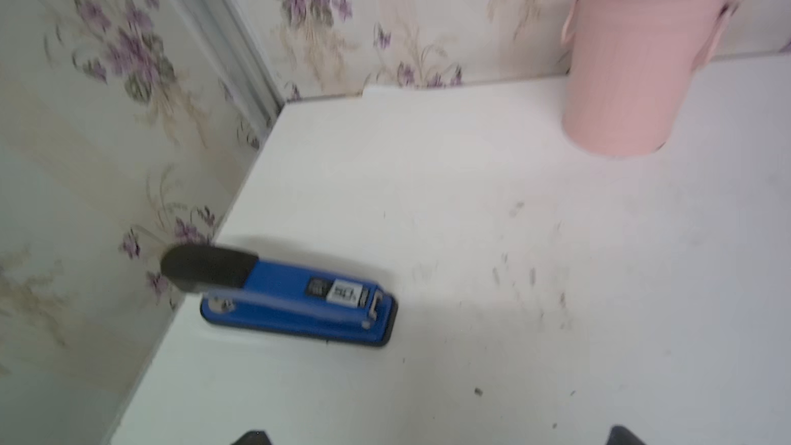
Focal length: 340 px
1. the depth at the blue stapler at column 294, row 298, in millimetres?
211 millimetres.
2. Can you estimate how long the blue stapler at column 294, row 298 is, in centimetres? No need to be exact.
15 centimetres.
